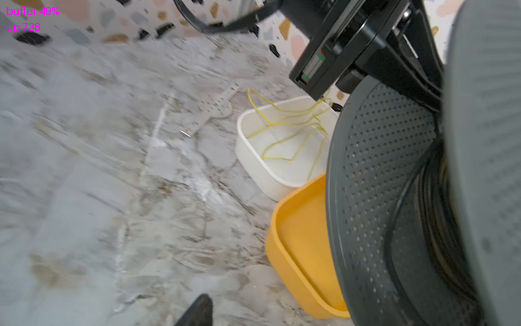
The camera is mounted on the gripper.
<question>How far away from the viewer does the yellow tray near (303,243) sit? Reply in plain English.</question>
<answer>The z-distance from the camera to the yellow tray near (303,243) is 16.6 in.</answer>
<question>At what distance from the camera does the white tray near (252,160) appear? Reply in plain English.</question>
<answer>From the viewpoint of this photo, the white tray near (252,160) is 17.1 in away.</answer>
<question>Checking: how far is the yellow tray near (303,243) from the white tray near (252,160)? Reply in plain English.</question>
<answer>The yellow tray near (303,243) and the white tray near (252,160) are 5.7 in apart.</answer>
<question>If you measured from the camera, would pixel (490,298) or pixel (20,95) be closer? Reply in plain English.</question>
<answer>Checking pixel (490,298) against pixel (20,95), the one with less depth is pixel (490,298).</answer>
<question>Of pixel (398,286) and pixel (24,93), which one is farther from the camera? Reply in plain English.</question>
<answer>Of pixel (24,93) and pixel (398,286), the one farther from the camera is pixel (24,93).</answer>
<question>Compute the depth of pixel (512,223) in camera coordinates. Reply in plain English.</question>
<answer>The depth of pixel (512,223) is 2.6 in.</answer>
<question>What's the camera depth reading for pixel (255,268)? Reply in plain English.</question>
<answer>Measured from the camera, pixel (255,268) is 15.0 in away.</answer>
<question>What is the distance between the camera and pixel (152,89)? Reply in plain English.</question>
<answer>The range from the camera to pixel (152,89) is 20.8 in.</answer>
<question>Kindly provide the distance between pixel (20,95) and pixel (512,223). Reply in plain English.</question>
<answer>The real-world distance between pixel (20,95) and pixel (512,223) is approximately 22.2 in.</answer>
